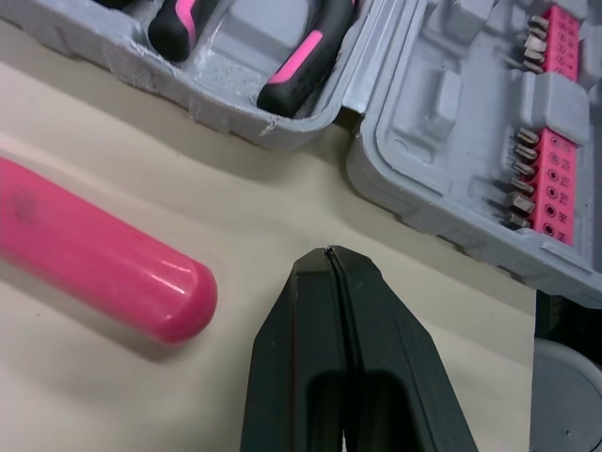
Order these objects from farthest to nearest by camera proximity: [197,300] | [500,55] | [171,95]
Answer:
[500,55], [171,95], [197,300]

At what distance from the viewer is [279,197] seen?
0.12 m

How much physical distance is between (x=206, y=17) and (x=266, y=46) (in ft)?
0.07

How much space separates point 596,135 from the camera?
0.15 m

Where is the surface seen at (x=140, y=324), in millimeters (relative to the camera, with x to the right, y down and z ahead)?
(-35, 21, 82)

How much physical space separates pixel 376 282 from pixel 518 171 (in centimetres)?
9.4

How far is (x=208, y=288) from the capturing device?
0.290ft

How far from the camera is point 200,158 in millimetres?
116

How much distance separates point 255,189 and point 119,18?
0.200ft

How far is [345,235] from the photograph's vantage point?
0.12m

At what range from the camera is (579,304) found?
12.5cm

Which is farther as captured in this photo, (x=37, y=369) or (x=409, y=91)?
(x=409, y=91)

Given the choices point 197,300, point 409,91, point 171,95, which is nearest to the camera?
point 197,300

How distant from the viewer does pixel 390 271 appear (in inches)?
4.78

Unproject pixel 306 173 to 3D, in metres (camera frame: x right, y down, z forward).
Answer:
(0.003, -0.018, 0.124)

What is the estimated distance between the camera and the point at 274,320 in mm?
71

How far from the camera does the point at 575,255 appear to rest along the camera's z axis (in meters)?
0.12

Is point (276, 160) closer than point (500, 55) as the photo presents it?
Yes

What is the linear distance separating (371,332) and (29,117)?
0.11 metres

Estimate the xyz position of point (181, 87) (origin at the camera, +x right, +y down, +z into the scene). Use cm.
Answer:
(-3.3, -3.9, 10.3)

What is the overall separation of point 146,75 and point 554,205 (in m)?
0.14

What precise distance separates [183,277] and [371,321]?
4.4cm

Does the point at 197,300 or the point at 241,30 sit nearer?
the point at 197,300
